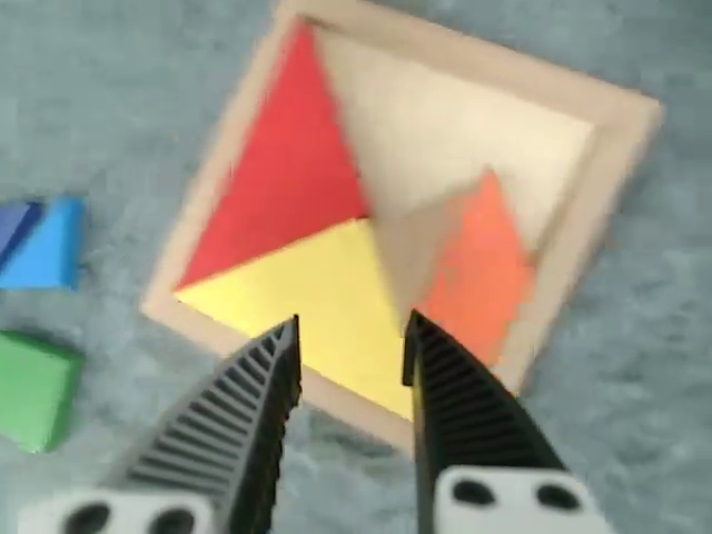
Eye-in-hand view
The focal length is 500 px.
Q1. Seen from the camera, which is farther off, the point at [280, 412] or the point at [63, 150]? Answer in JSON.
A1. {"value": "point at [63, 150]"}

Q2. Please report the distance between the lens and the point at [506, 313]. (Unit: centimeters) No need to be exact. Answer in JSON.
A2. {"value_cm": 14}

Q3. the depth at the point at [88, 419] (centimeters)? No need to be exact. Answer in JSON.
A3. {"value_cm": 19}

Q4. The point at [144, 294] or the point at [475, 429]: which one is farther away from the camera? Answer in JSON.
A4. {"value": "point at [144, 294]"}

Q5. I need to know: is the point at [403, 216] over 8.5 cm from the camera? Answer in JSON.
A5. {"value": true}

Q6. Give the 3D distance separating the point at [144, 294] and the point at [403, 216]. (Unit: centimeters) No need to be exact. Answer in JSON.
A6. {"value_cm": 10}

